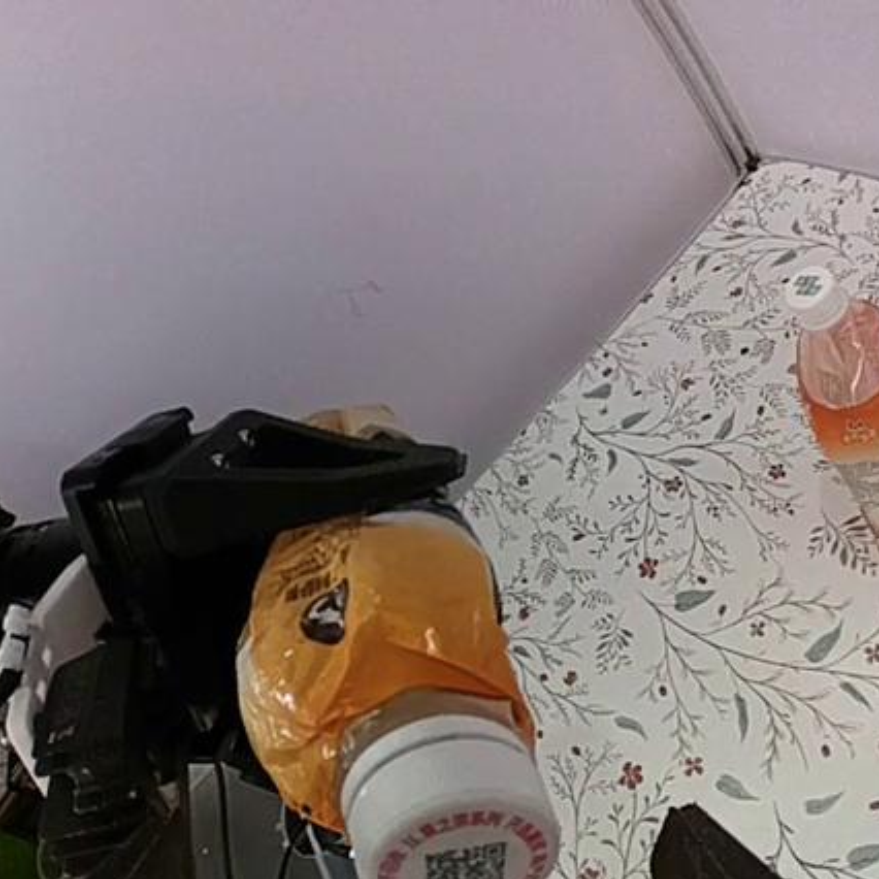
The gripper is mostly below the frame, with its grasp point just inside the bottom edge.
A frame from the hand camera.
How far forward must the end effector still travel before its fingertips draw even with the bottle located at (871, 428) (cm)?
around 23.7 cm
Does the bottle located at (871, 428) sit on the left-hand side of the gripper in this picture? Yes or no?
no
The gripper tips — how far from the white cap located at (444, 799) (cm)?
around 1.8 cm
